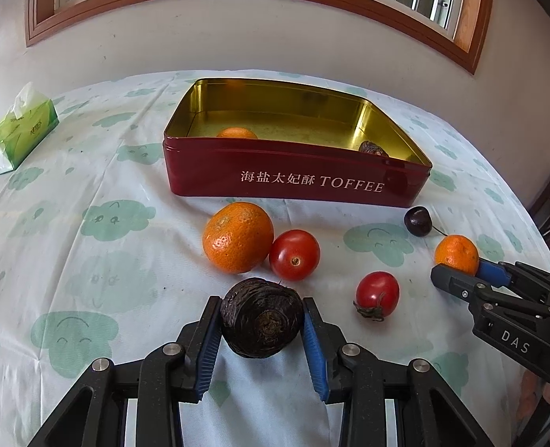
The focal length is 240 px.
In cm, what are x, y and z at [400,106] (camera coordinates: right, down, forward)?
(32.6, -30.8, 51.7)

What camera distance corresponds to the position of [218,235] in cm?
12.6

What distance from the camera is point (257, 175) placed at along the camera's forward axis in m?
0.176

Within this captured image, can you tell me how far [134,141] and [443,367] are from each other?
14.17 inches

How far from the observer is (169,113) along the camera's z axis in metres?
0.294

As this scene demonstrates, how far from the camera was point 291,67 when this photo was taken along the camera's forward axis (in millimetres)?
587

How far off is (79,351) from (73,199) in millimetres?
142

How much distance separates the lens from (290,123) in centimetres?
30.0

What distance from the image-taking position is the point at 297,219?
0.184 m

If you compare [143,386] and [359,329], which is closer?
[143,386]

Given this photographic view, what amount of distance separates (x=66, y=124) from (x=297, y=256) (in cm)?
42.5

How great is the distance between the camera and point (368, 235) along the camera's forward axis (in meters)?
0.186

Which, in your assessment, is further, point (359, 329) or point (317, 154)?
point (317, 154)

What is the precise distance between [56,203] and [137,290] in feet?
0.463

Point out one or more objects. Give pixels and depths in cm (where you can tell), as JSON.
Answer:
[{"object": "green tissue pack", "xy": [20, 133]}, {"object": "red TOFFEE tin", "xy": [295, 178], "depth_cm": 18.2}, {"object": "dark wrinkled fruit", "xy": [261, 317], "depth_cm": 9.9}]

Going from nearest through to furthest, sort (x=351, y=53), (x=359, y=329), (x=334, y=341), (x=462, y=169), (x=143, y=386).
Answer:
(x=143, y=386)
(x=334, y=341)
(x=359, y=329)
(x=462, y=169)
(x=351, y=53)

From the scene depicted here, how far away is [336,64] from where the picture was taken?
1.914 ft

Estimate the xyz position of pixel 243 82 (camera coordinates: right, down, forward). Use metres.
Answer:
(-0.038, -0.182, 0.274)
